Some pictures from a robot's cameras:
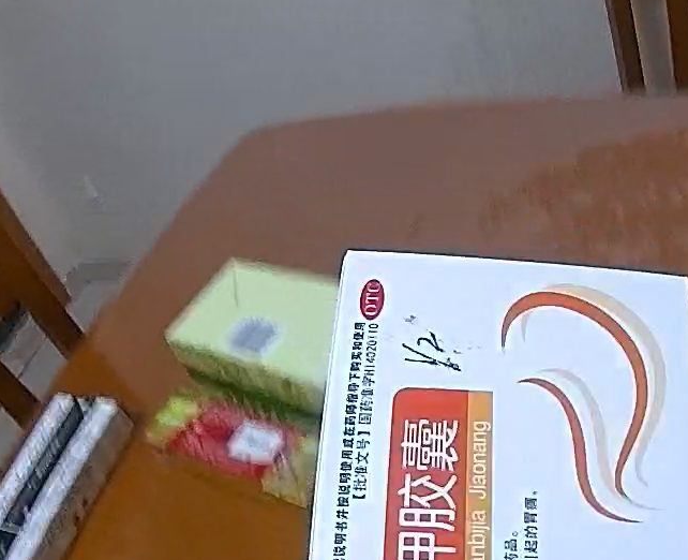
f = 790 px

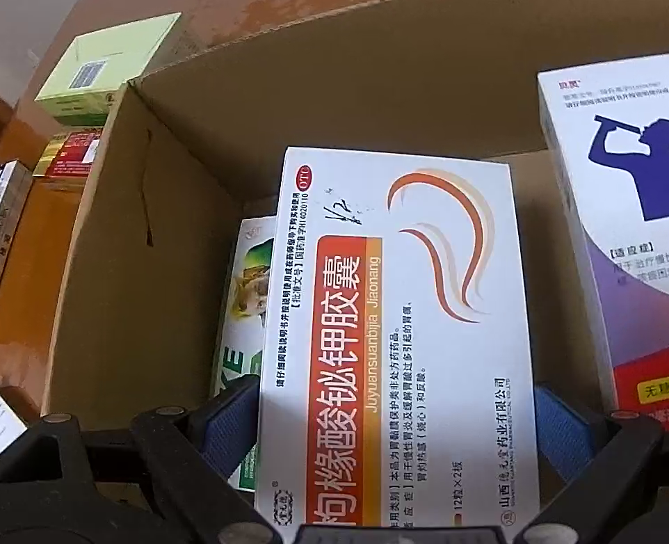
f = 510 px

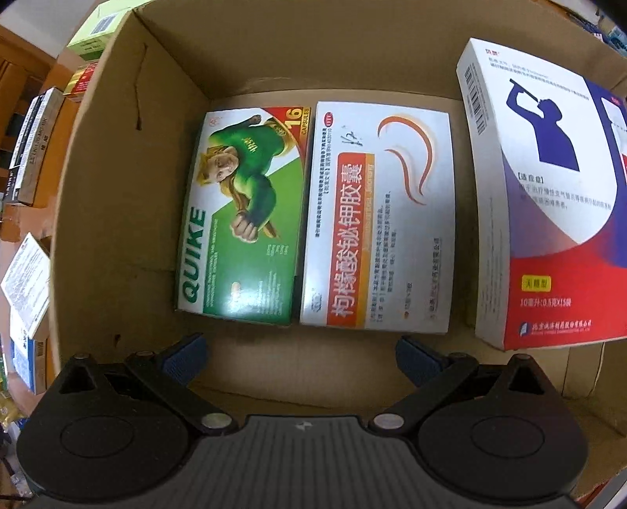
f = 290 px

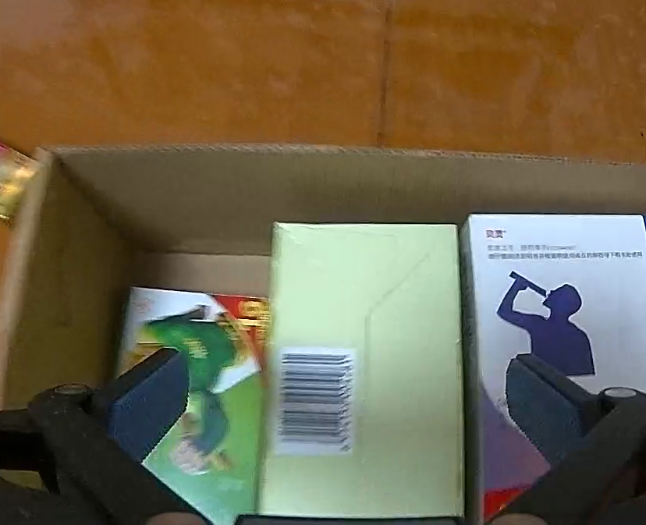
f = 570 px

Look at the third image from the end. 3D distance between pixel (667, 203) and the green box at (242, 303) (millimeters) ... 168
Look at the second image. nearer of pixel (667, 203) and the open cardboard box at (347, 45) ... pixel (667, 203)
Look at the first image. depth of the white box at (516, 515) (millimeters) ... 117
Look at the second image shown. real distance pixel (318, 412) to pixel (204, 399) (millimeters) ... 113
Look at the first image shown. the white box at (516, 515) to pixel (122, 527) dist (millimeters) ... 373
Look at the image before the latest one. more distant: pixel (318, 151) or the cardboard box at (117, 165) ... pixel (318, 151)
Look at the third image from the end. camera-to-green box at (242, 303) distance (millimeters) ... 220
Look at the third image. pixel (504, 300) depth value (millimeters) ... 77
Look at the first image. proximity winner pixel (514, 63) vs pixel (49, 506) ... pixel (49, 506)
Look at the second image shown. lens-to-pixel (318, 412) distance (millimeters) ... 116
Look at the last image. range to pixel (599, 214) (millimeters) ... 206
